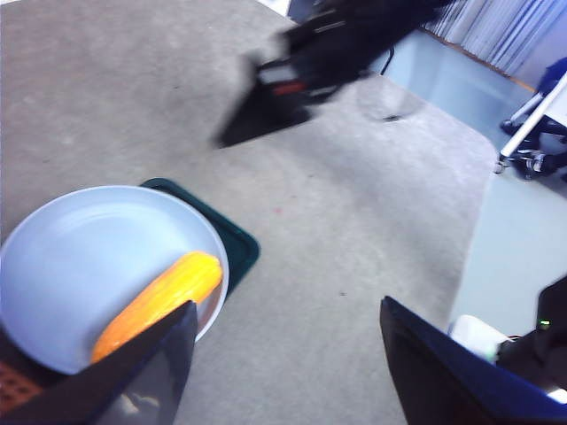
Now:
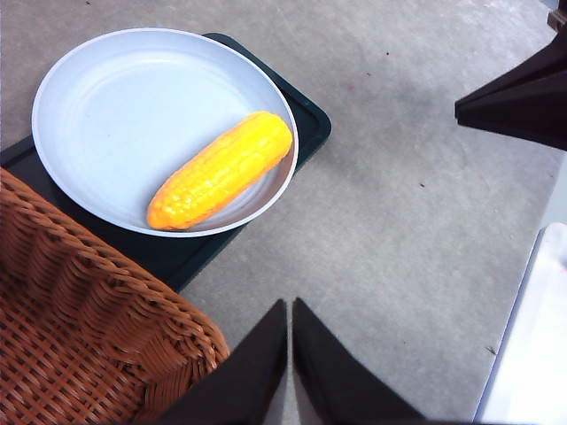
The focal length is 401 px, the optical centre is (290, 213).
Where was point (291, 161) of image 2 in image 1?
[220, 290]
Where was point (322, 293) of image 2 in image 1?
[251, 410]
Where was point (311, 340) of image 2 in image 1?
on the gripper
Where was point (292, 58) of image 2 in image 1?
[227, 190]
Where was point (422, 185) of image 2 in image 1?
[342, 294]
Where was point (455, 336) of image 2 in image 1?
out of view
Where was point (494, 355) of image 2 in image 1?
out of view
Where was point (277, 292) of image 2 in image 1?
[211, 414]
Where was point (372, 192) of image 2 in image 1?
[298, 306]
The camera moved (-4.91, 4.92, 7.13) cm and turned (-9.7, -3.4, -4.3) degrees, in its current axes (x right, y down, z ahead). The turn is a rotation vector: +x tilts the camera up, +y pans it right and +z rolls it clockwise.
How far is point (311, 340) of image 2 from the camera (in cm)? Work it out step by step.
Same point in image 1: it moves with the camera, so can't triangulate
Depth by eye ≈ 9.3 cm
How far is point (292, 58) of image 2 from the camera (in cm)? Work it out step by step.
Same point in image 1: (227, 190)
Lens distortion: small
Corrected for the turn = (227, 190) rotated by (9.7, 3.4, 4.3) degrees = (254, 117)
Disparity in y = 117 - 58 = 59 px
Pixels from centre = 117 - 213 = -96 px
Depth = (focal length · move down - pixels from centre · move ahead) / disparity = (401 · 4.92 - (-96) · 7.13) / 59 = (1972.92 - (-684.48)) / 59 = 2657.4 / 59 = 45.0 cm
